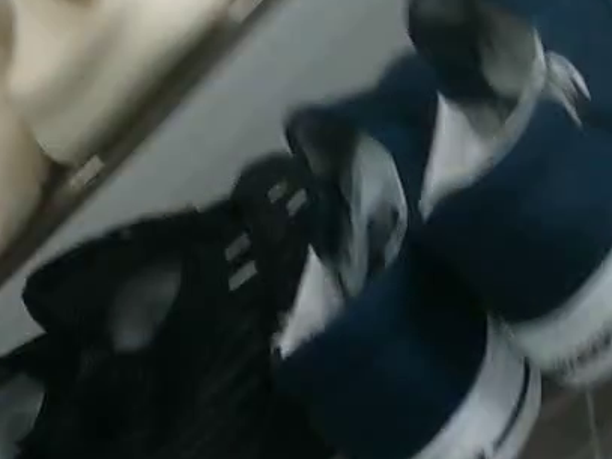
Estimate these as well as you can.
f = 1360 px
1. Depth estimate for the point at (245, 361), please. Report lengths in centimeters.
52.8 cm
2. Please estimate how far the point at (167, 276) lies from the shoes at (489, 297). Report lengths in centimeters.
18.7 cm
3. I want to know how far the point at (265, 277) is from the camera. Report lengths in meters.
0.530 m
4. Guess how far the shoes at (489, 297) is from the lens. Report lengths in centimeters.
42.4 cm
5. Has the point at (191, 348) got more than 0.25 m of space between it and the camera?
yes
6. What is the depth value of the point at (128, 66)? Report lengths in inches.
17.8 in
